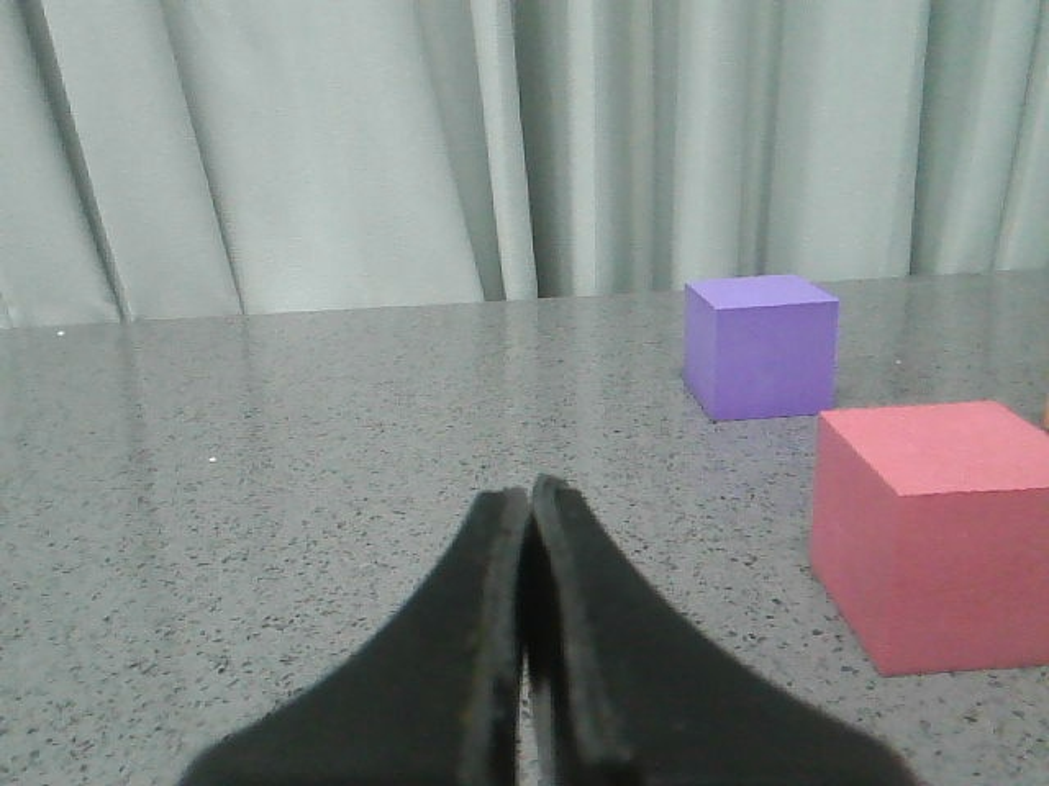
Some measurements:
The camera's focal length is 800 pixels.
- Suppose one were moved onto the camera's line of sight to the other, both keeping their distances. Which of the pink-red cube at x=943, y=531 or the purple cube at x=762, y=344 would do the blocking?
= the pink-red cube
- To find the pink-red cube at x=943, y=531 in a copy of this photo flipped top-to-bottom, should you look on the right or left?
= right
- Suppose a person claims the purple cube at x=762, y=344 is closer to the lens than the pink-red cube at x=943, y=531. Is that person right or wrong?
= wrong
